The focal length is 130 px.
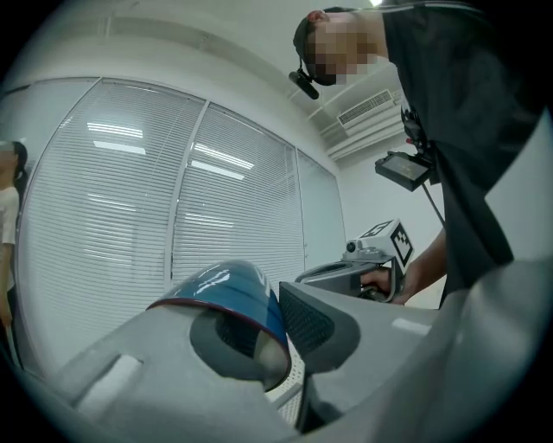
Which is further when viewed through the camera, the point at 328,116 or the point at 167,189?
the point at 328,116

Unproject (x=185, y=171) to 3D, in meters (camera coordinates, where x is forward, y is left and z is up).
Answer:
(0.665, 0.556, 0.294)

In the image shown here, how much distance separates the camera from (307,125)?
1798mm

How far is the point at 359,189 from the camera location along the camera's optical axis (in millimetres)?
1951

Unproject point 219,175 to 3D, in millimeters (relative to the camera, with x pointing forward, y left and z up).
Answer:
(809, 388, 304)

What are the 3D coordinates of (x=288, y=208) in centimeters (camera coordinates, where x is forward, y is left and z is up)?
(115.0, -9.2, 11.1)

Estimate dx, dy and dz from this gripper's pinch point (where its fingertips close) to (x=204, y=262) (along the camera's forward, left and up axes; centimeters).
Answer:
(54.8, 41.9, -18.3)

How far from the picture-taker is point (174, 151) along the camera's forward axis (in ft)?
2.053

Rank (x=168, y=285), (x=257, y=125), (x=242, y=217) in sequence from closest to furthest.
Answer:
1. (x=168, y=285)
2. (x=242, y=217)
3. (x=257, y=125)

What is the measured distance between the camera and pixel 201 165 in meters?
0.734

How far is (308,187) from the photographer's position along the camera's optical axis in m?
1.420

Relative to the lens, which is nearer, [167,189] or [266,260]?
[167,189]

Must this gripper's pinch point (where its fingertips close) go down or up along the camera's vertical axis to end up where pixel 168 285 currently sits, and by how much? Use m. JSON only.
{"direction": "down", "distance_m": 0.279}

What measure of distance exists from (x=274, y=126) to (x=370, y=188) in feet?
5.574

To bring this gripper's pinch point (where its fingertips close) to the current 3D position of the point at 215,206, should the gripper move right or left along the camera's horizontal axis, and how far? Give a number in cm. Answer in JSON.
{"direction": "left", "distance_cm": 39.2}

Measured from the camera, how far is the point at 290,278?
3.337 ft

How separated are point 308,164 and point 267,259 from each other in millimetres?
1229

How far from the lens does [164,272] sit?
50.9 centimetres

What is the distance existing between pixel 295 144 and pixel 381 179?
1.476 m

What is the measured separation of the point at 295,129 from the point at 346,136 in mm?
1108

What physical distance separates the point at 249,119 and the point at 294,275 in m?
1.481

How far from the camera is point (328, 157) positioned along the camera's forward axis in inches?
79.46

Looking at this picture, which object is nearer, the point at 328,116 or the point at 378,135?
the point at 378,135

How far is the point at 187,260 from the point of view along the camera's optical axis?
60.3 centimetres

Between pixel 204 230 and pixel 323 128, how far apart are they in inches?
102.97

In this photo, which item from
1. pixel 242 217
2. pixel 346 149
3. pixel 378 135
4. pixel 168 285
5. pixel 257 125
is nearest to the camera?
pixel 168 285

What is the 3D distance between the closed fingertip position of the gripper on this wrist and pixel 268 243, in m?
0.852
